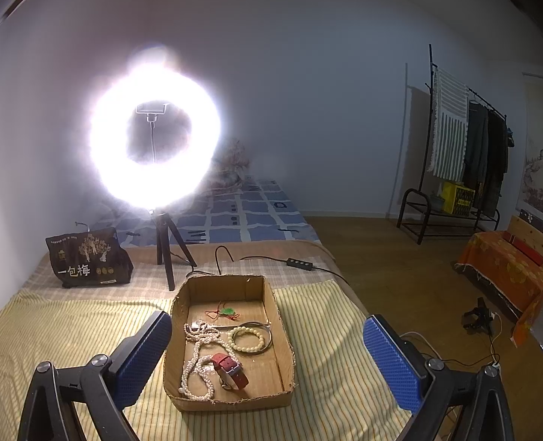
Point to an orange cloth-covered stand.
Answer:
(508, 265)

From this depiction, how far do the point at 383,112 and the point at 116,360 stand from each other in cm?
217.3

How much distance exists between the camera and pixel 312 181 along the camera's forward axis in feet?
6.102

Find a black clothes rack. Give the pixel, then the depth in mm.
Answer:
(431, 109), 1331 mm

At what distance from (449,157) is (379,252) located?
109.0cm

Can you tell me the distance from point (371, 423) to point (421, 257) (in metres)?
1.466

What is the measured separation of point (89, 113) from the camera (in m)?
0.757

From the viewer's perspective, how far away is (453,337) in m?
0.681

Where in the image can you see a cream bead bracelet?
(248,339)

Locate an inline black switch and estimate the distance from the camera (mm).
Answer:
(300,263), 601 mm

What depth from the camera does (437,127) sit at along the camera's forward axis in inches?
53.88

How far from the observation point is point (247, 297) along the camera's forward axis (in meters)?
0.462

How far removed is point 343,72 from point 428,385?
6.597 ft

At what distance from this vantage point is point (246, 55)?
139.1cm

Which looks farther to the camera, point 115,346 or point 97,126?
point 97,126

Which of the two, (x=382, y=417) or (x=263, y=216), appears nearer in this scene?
(x=382, y=417)

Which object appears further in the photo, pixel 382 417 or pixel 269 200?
pixel 269 200

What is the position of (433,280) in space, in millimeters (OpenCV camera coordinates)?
(970, 329, 1099)

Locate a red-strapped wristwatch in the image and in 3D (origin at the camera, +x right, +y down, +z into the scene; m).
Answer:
(231, 371), at (-0.051, 0.192, 0.248)

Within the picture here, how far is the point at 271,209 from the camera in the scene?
1107 mm

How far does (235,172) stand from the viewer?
1232 mm

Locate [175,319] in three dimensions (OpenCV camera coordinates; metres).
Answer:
(-0.164, 0.164, 0.342)

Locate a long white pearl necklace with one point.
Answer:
(198, 360)
